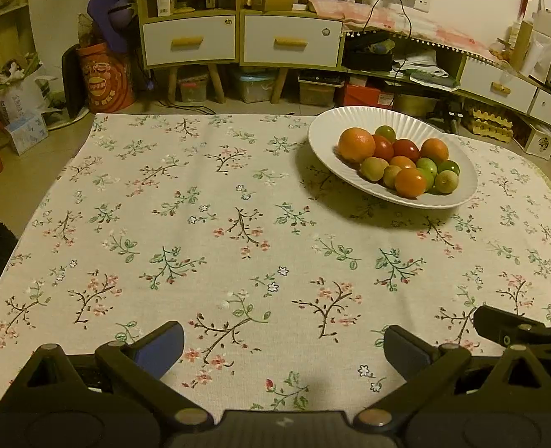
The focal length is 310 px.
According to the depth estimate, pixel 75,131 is one hundred twelve centimetres from the camera.
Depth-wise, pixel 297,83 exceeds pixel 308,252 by ninety-five centimetres.
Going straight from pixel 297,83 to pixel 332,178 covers one hundred three centimetres.
